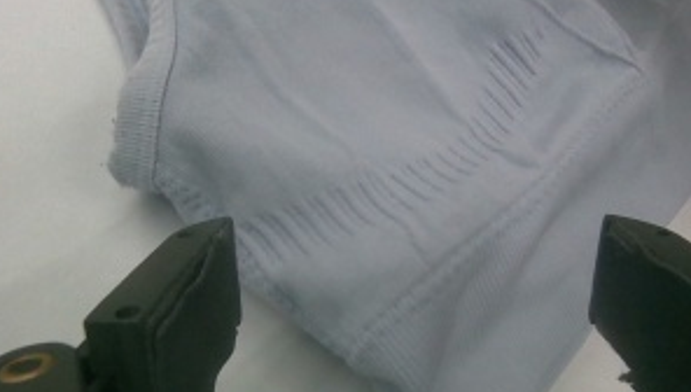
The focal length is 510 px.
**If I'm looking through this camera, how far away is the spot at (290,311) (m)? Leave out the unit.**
0.131

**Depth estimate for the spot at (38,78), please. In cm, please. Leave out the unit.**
17.4

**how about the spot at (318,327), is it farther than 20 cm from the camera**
No

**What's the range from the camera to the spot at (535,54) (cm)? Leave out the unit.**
18.0

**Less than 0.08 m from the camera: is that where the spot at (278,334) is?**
No

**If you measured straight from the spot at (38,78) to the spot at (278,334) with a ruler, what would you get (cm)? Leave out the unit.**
11.8

